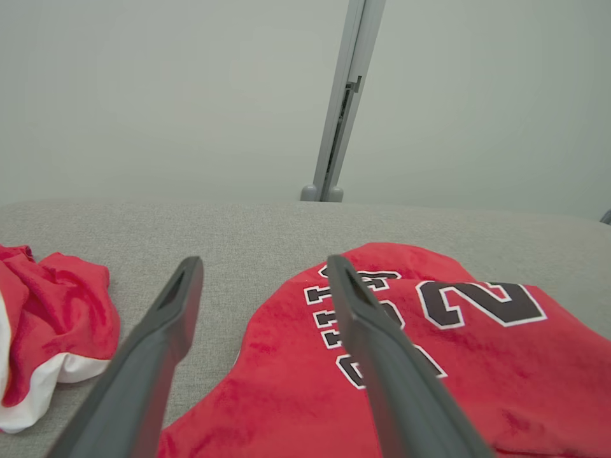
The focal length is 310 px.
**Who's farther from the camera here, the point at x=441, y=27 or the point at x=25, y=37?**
the point at x=441, y=27

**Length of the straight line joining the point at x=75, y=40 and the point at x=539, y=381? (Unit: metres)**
0.820 m

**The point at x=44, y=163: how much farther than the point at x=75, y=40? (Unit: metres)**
0.109 m

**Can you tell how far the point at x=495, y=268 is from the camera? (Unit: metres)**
0.386 m

